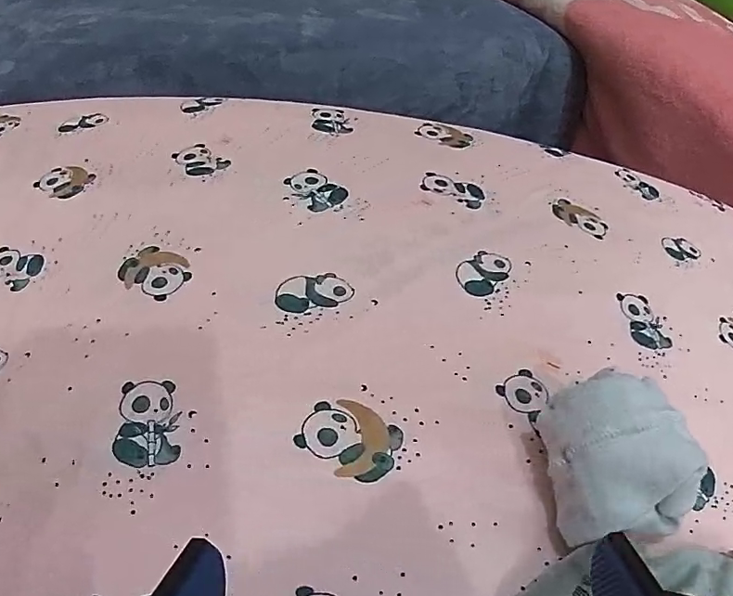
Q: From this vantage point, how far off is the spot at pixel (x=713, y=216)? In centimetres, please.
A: I'd estimate 35.9 centimetres.
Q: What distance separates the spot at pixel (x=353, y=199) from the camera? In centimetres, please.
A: 28.5 centimetres or so.
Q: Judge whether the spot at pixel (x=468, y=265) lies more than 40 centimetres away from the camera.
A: no
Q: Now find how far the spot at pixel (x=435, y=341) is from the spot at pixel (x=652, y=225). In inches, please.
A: Best guess: 7.4 inches.
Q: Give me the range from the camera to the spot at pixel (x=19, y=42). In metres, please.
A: Its depth is about 0.408 metres.
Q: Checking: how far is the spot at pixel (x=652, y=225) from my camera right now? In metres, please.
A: Its depth is about 0.325 metres.
